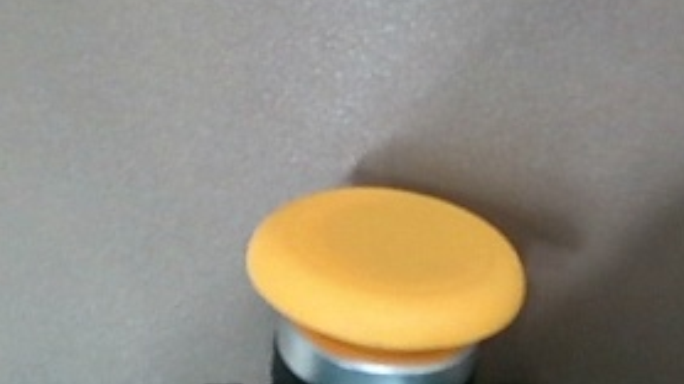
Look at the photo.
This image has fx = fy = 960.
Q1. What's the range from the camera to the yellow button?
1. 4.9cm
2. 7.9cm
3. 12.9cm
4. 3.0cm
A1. 3

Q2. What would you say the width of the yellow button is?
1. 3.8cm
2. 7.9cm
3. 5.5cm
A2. 1

